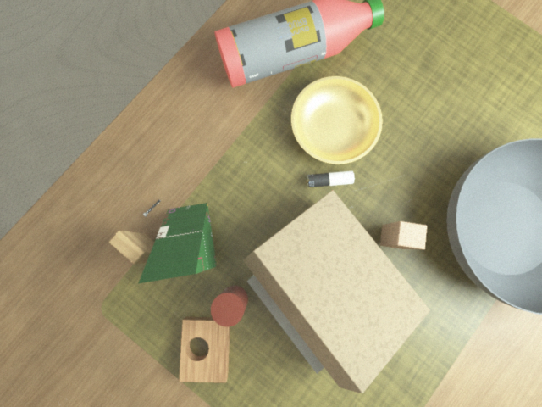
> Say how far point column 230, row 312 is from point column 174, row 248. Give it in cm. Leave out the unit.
7.6
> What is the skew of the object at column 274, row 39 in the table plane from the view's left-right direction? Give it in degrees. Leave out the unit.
19
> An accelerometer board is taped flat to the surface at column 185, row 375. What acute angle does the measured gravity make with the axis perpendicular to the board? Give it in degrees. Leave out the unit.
0
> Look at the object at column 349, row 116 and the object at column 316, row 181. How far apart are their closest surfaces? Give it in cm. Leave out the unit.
1.1
